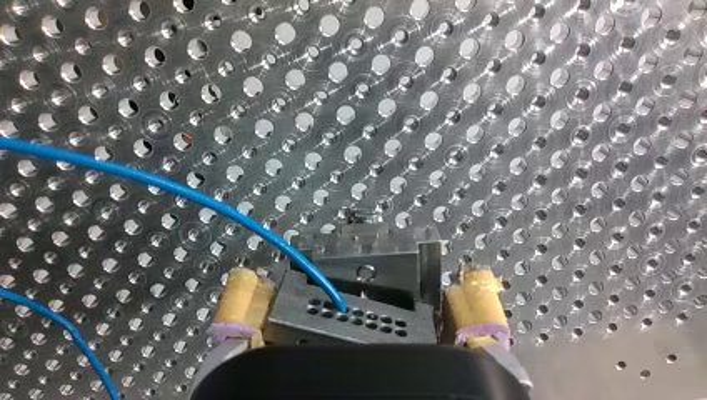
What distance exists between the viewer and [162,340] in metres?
0.292

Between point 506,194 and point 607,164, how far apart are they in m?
0.051

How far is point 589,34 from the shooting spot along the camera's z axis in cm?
22.7

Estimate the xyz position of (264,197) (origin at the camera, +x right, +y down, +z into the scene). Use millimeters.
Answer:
(-46, -8, 255)

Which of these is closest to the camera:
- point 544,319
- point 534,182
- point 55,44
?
point 55,44

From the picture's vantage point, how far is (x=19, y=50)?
223 millimetres

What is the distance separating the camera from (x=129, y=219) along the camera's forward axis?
0.260 metres

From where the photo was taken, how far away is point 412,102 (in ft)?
0.778

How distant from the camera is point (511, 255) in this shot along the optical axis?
0.893 ft

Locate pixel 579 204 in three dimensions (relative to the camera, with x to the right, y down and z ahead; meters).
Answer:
(0.115, -0.005, 0.260)

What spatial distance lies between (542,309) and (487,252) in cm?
5.2

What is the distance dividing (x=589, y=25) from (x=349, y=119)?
0.377ft

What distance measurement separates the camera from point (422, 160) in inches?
9.79

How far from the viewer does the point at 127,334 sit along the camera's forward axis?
0.951ft

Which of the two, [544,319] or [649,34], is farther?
[544,319]

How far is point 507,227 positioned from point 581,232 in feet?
0.129

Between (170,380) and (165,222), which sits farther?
(170,380)

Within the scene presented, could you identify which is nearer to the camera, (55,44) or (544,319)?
(55,44)

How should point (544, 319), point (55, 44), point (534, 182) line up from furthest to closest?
point (544, 319) > point (534, 182) > point (55, 44)

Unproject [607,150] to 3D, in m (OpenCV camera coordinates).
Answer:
(0.124, -0.031, 0.249)

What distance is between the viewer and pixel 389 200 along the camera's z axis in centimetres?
25.7

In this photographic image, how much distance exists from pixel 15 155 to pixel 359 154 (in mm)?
167

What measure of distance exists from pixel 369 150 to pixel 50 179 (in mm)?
158
